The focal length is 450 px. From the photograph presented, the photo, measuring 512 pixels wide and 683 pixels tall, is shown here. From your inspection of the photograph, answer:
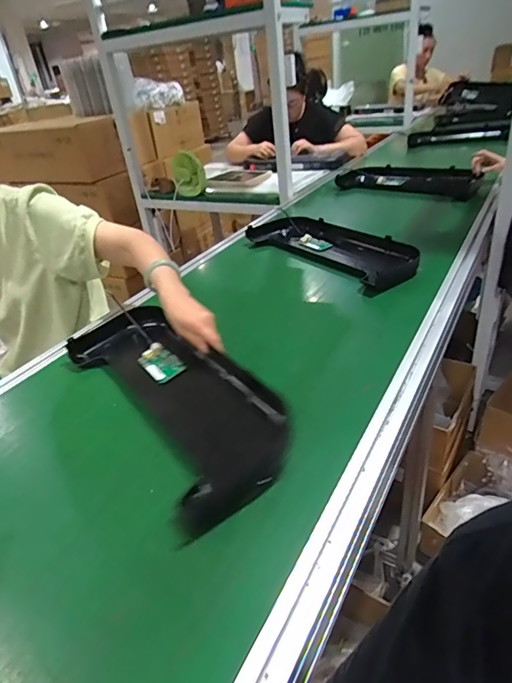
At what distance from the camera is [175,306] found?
760 mm

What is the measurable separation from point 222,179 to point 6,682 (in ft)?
6.043

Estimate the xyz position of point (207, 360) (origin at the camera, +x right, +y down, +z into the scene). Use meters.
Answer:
(-0.081, 0.032, 0.753)

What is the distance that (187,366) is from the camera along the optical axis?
756 millimetres

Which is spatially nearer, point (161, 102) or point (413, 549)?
point (413, 549)

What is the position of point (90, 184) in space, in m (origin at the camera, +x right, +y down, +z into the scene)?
(-0.780, -0.740, 2.102)

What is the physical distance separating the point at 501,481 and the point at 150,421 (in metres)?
1.110

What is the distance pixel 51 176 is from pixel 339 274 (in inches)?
69.81

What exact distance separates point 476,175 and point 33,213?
1.379 meters

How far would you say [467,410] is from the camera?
137.1cm

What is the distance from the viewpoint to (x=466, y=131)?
2267mm

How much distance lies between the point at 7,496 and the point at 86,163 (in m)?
1.824

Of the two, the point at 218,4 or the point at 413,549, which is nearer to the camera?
the point at 413,549

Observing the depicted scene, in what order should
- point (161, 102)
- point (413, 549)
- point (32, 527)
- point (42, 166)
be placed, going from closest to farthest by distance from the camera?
1. point (32, 527)
2. point (413, 549)
3. point (42, 166)
4. point (161, 102)

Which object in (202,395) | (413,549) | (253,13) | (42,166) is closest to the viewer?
(202,395)

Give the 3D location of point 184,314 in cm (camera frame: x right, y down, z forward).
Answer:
(-12.0, -4.5, 74.5)

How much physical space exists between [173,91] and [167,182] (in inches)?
32.65

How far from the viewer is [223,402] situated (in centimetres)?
64.9

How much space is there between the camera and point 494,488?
130.2 cm

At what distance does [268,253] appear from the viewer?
1.220m

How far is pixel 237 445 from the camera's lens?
59.1 centimetres

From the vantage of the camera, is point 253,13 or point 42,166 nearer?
point 253,13

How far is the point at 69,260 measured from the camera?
0.936m
